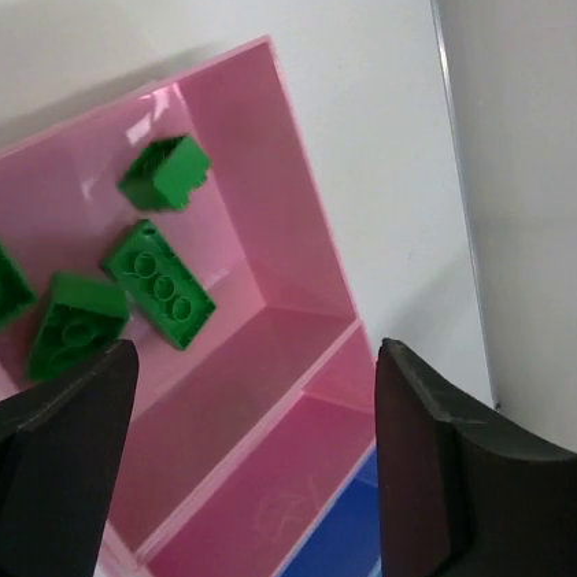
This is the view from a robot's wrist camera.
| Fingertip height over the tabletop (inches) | 5.1 |
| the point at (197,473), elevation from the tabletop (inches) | 2.5 |
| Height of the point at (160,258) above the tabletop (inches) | 0.6 |
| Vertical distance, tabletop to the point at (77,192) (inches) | 0.0 |
